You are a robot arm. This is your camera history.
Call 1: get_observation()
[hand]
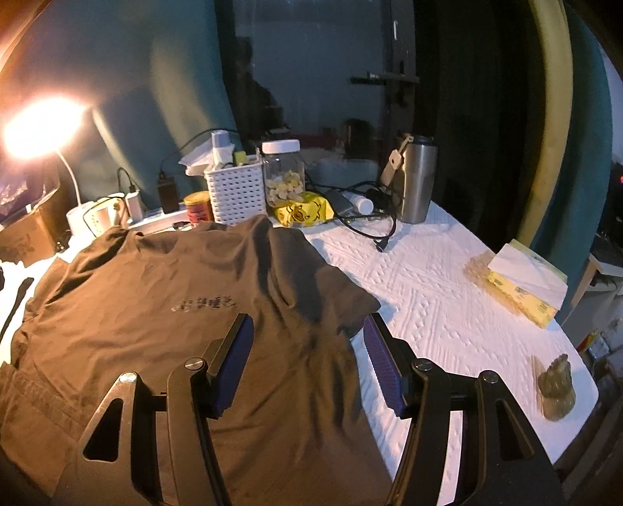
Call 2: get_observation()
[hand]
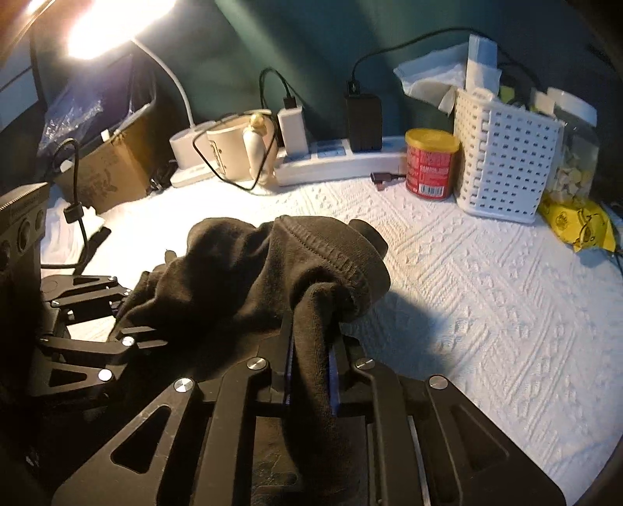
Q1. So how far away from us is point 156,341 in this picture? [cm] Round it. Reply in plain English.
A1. 11 cm, roughly.

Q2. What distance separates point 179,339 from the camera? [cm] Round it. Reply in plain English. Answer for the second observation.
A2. That's 12 cm.

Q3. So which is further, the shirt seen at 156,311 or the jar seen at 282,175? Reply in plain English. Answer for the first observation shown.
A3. That's the jar.

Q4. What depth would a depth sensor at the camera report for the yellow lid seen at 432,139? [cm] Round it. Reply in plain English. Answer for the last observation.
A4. Around 19 cm.

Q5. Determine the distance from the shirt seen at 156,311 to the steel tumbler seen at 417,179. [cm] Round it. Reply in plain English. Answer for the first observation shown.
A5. Best guess: 44 cm.

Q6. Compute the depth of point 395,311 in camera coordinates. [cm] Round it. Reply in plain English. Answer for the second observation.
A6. 15 cm or so.

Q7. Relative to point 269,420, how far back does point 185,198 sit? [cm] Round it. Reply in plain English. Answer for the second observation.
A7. Around 22 cm, I think.

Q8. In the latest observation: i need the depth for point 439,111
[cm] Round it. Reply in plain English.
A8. Maybe 21 cm.

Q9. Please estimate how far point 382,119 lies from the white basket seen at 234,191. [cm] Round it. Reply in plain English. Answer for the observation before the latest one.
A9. roughly 40 cm

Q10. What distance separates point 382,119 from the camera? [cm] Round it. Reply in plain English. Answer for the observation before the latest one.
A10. Around 50 cm.

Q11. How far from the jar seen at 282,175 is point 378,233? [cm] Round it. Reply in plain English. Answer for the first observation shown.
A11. Somewhere around 19 cm.

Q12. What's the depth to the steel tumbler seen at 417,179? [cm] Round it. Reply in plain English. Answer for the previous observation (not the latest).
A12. 37 cm.

